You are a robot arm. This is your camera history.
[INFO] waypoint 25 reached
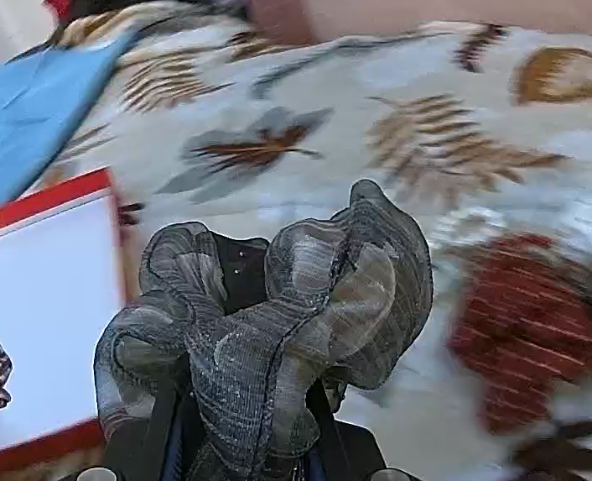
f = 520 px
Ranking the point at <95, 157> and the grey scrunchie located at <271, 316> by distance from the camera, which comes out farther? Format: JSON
{"answer": "point at <95, 157>"}
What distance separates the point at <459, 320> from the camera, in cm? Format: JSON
{"answer_cm": 26.6}
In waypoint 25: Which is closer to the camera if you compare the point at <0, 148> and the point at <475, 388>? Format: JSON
{"answer": "point at <475, 388>"}
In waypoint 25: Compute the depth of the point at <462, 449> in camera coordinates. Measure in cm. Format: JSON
{"answer_cm": 23.3}
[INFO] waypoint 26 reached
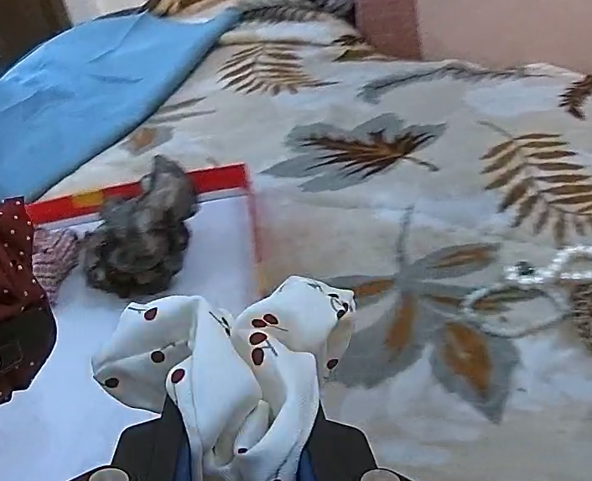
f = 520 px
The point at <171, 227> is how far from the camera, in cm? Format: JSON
{"answer_cm": 32.9}
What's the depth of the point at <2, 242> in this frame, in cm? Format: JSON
{"answer_cm": 18.3}
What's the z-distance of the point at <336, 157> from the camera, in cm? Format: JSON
{"answer_cm": 45.6}
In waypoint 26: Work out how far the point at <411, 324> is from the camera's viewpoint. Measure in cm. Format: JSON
{"answer_cm": 30.5}
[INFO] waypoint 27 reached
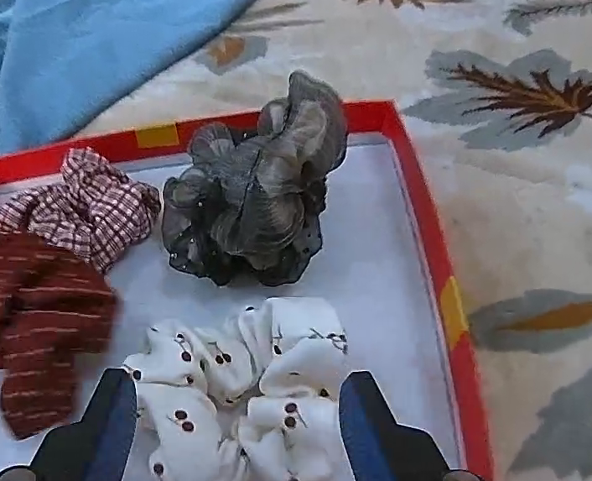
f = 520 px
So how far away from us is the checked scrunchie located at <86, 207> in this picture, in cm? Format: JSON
{"answer_cm": 23.8}
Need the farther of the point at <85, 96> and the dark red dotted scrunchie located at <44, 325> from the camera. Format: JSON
{"answer": "point at <85, 96>"}
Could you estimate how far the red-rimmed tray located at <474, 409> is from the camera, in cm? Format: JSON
{"answer_cm": 16.1}
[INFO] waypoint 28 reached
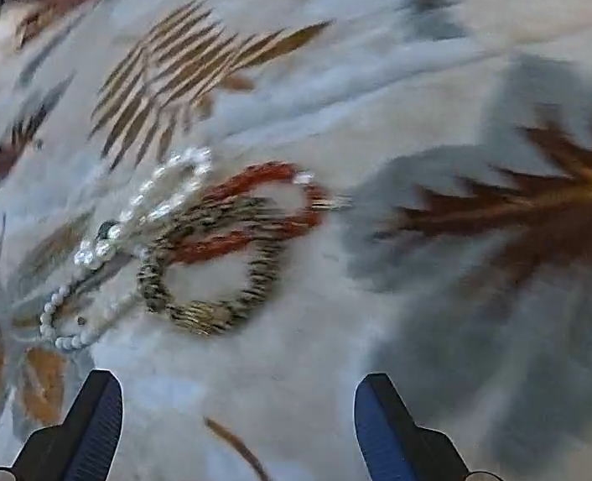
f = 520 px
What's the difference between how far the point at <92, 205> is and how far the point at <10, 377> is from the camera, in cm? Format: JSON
{"answer_cm": 3.9}
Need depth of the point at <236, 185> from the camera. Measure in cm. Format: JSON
{"answer_cm": 21.6}
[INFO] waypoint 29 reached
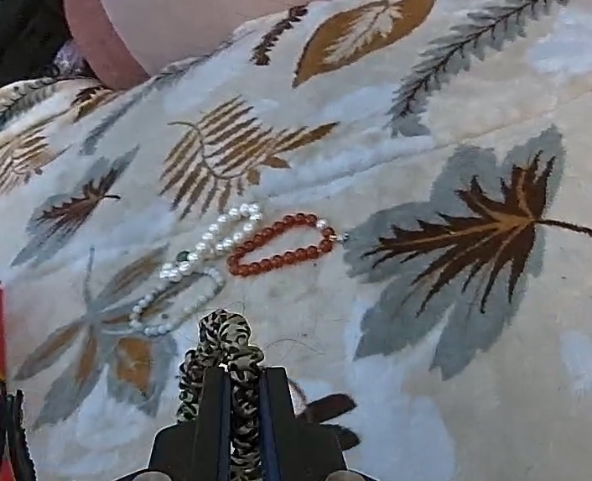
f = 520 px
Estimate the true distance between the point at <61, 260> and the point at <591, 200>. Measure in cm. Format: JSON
{"answer_cm": 41.0}
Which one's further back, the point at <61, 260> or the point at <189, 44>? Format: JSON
{"answer": "point at <189, 44>"}
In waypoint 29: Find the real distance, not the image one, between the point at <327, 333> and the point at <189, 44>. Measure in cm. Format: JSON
{"answer_cm": 50.6}
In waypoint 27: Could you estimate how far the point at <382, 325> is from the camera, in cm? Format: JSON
{"answer_cm": 21.2}
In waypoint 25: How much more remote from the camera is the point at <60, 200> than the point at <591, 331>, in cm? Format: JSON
{"answer_cm": 24.0}
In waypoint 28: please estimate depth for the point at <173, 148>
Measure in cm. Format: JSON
{"answer_cm": 24.9}
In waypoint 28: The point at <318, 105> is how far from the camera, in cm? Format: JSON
{"answer_cm": 22.0}
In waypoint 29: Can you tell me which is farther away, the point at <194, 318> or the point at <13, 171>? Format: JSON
{"answer": "point at <13, 171>"}
